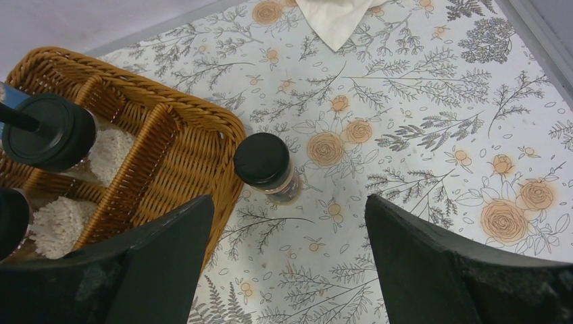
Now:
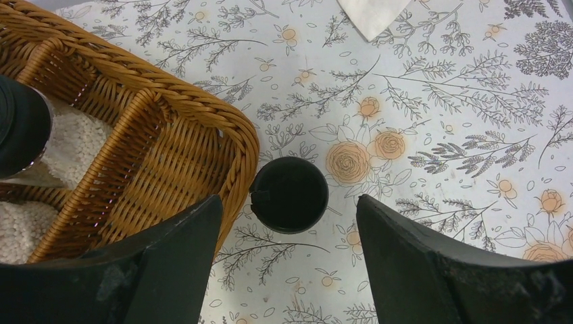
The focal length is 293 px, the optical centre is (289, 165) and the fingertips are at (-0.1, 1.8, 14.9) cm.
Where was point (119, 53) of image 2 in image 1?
[141, 80]
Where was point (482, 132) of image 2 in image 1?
[437, 113]
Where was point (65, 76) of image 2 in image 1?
[104, 103]
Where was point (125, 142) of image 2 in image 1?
[147, 145]
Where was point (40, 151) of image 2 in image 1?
[87, 153]
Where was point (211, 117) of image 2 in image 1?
[209, 118]
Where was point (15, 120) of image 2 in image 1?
[73, 127]
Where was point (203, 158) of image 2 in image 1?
[208, 156]
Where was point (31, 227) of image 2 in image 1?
[82, 214]
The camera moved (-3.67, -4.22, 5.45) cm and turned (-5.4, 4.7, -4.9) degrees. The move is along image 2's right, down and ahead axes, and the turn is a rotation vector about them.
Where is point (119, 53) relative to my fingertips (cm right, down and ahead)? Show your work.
Match in image 1: (141, 80)
Lens distortion: small
Without the rotation = (141, 80) rotated by (5.4, -4.7, 4.9) degrees = (113, 30)
Shift in y = 30 − 53 = -23 px
Pixels from centre = 30 − 165 = -135 px
Depth = (focal length × move down − pixels from centre × move ahead) / shift = (293 × (-4.22) − (-135) × 5.45) / (-23) = (-1236.46 − (-735.75)) / (-23) = -500.71 / (-23) = 21.8 cm
Right of the camera ≈ -12.7 cm
Down from the camera ≈ -8.5 cm
From the fingertips = (right, down, depth) − fingertips = (-12.7, -8.5, 21.8) − (-0.1, 1.8, 14.9) = (-12.6, -10.3, 6.9) cm
Is that point where the fingertips would close? no
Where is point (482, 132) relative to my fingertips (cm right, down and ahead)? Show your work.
Match in image 1: (437, 113)
Lens distortion: small
Without the rotation = (437, 113) rotated by (5.4, -4.7, 4.9) degrees = (415, 98)
Shift in x = 415 − 482 = -67 px
Pixels from centre = 415 − 289 = 126 px
Depth = (focal length × move right − pixels from centre × move ahead) / shift = (293 × (-3.67) − 126 × 5.45) / (-67) = (-1075.31 − 686.7) / (-67) = -1762.01 / (-67) = 26.3 cm
Right of the camera ≈ 17.5 cm
Down from the camera ≈ -3.0 cm
From the fingertips = (right, down, depth) − fingertips = (17.5, -3.0, 26.3) − (-0.1, 1.8, 14.9) = (17.6, -4.8, 11.4) cm
Is that point where the fingertips would close? no
